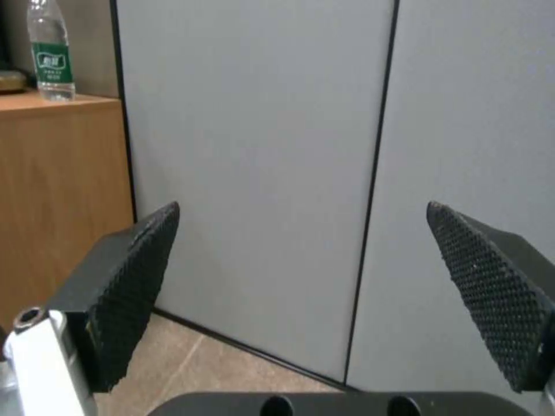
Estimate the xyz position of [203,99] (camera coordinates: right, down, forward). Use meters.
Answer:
(-0.147, -0.154, 0.543)

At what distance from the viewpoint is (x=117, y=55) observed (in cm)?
57.9

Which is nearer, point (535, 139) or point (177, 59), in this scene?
point (535, 139)

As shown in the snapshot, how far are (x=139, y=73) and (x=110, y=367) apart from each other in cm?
59.9

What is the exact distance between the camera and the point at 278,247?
583mm

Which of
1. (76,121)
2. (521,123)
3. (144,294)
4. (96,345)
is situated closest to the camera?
(96,345)

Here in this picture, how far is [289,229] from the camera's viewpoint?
1.848 feet

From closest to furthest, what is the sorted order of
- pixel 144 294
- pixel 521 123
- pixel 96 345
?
pixel 96 345, pixel 144 294, pixel 521 123

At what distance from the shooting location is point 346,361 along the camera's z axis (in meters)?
0.615

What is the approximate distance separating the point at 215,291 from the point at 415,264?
43.7cm

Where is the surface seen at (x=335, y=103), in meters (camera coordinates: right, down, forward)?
(0.093, -0.127, 0.470)

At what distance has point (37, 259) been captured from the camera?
0.487 meters

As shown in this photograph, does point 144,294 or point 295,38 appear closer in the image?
point 144,294

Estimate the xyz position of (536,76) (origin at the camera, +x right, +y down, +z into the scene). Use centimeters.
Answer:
(34.2, -12.8, 37.4)

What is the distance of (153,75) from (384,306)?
573mm

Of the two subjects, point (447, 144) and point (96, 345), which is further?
point (447, 144)

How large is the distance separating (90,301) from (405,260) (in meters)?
0.518

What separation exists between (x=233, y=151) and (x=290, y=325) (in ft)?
1.035

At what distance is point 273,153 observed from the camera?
52.9cm

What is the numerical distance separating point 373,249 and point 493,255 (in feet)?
1.486

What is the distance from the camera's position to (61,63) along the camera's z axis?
511mm

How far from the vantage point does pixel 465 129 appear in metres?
0.418

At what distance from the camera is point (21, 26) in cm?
62.8
